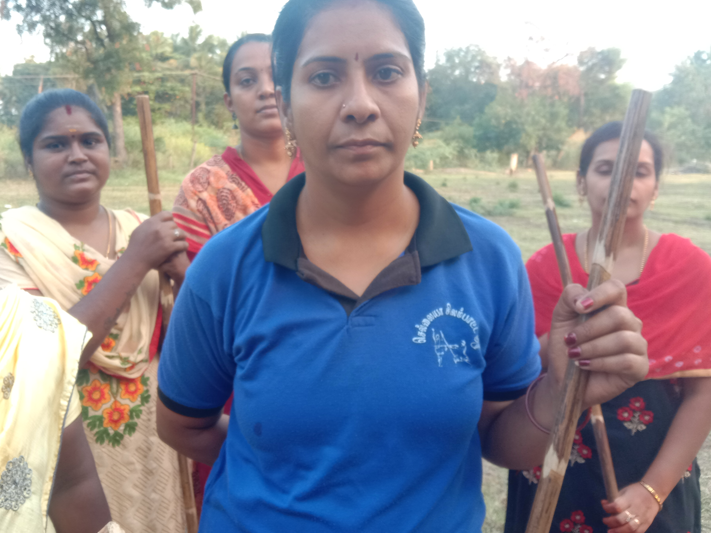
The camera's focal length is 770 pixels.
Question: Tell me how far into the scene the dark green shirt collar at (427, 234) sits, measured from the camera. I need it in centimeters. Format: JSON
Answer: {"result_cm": 83.9}

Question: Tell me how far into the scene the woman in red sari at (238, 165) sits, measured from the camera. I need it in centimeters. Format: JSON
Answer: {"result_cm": 141.4}

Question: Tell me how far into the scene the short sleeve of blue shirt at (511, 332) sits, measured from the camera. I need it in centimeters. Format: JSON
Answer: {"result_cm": 84.2}

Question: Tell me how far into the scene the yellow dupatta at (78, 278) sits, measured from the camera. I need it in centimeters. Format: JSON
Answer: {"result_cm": 122.9}

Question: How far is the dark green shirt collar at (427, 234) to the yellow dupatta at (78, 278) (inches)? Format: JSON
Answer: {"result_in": 24.8}

